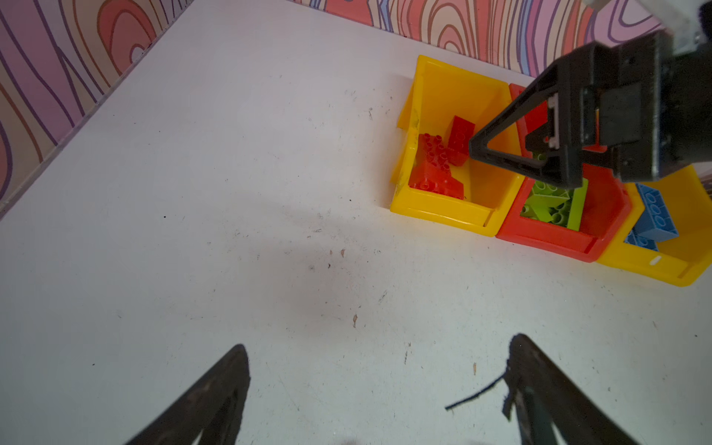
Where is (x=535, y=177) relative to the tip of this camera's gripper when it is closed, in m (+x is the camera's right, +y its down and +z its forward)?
(0.115, -0.075, 0.067)

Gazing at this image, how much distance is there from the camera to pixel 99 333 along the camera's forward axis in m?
0.201

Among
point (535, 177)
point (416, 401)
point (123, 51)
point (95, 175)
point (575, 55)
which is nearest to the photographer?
point (575, 55)

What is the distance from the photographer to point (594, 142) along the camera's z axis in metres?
0.135

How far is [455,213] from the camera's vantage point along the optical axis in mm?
266

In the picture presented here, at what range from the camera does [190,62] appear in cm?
34.1

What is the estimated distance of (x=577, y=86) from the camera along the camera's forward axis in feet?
0.430

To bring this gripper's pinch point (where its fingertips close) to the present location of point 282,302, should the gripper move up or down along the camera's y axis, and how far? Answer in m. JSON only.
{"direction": "down", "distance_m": 0.023}

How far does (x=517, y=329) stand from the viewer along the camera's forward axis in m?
0.263

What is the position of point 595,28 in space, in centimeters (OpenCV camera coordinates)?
(41.8, -31.4, 44.0)

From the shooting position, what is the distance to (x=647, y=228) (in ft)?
0.983

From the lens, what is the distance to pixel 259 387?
0.204 m

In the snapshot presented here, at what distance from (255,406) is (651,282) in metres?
0.480

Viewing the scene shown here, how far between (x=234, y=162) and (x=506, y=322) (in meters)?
0.342

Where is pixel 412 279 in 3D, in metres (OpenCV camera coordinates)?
(0.057, 0.061, 0.266)

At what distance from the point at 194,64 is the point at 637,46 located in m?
0.439

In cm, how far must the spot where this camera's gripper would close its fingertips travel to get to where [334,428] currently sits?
15.3

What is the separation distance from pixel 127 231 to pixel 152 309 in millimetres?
79

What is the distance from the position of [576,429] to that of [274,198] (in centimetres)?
27.0

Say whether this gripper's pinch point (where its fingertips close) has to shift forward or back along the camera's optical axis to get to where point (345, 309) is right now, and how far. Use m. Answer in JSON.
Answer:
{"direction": "forward", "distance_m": 0.147}

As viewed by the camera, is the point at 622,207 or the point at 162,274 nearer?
the point at 162,274

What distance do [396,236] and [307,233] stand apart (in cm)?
10.0

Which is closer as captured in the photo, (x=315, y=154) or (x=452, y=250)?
(x=452, y=250)

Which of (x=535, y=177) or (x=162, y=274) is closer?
(x=535, y=177)

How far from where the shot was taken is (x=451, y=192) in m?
0.283

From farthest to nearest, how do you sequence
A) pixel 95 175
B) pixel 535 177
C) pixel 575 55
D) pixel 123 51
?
pixel 123 51, pixel 95 175, pixel 535 177, pixel 575 55

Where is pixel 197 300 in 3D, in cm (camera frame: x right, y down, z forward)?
(-14.4, 6.9, 22.2)
